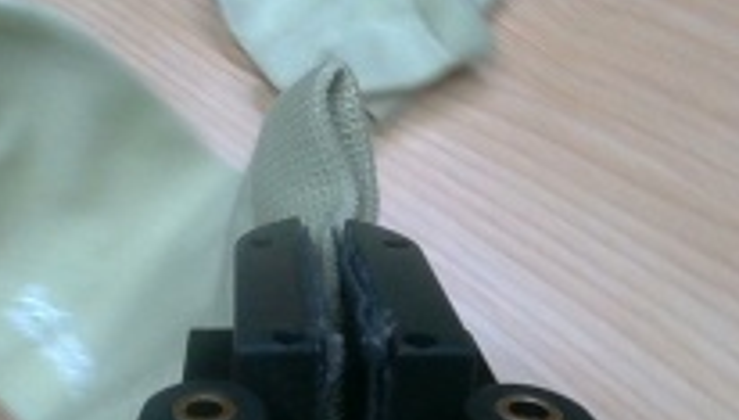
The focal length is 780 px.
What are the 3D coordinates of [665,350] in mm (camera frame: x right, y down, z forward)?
(74, 36, 212)

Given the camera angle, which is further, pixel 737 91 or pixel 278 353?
pixel 737 91

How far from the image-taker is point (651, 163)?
0.247 meters

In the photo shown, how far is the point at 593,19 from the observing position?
0.281m

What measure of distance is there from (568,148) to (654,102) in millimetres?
34

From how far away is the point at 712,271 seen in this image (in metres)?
0.227

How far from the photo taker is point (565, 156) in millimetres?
246

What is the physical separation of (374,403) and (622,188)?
0.590 feet

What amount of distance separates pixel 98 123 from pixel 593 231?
140mm

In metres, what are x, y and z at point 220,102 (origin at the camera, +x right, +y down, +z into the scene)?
(-0.049, -0.035, 0.253)

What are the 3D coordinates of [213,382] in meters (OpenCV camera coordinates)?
(-0.015, 0.016, 0.072)

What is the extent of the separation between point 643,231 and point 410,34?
92mm

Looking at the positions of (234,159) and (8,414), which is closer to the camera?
(8,414)

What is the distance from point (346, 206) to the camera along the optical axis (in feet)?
0.378

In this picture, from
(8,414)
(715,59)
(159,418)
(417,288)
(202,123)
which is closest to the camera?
(159,418)

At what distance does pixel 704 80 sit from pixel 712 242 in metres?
0.061

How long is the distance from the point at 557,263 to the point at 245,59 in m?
0.121

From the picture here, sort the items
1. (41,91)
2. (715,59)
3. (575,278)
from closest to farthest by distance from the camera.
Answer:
(41,91), (575,278), (715,59)

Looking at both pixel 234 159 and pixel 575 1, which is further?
pixel 575 1

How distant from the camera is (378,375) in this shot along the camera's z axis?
0.256 ft

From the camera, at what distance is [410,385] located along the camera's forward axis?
2.96 inches

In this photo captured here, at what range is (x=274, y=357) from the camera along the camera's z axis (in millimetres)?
73

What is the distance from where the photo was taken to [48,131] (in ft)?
0.546
